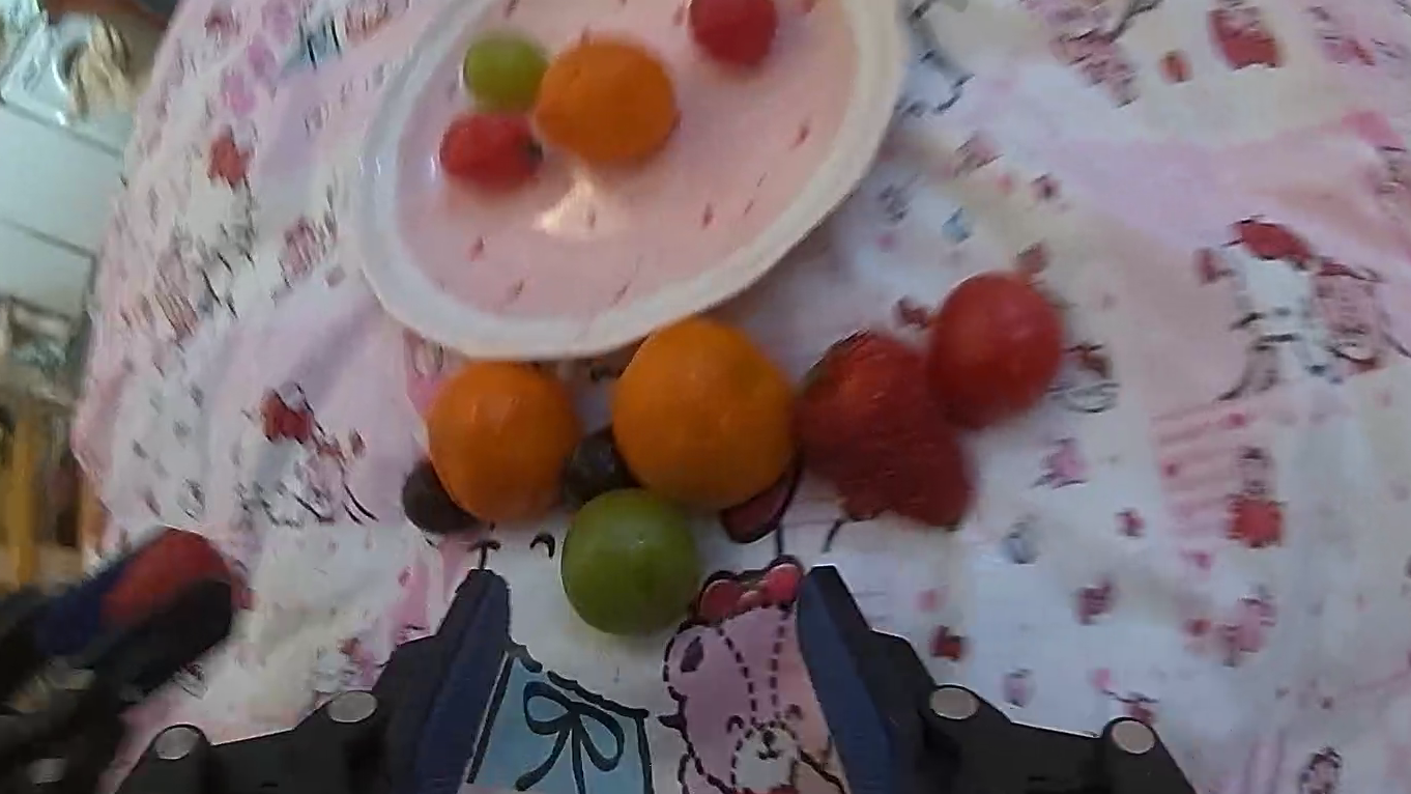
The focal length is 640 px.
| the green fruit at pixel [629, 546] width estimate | 3 cm. |
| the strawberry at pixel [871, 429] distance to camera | 12 cm. |
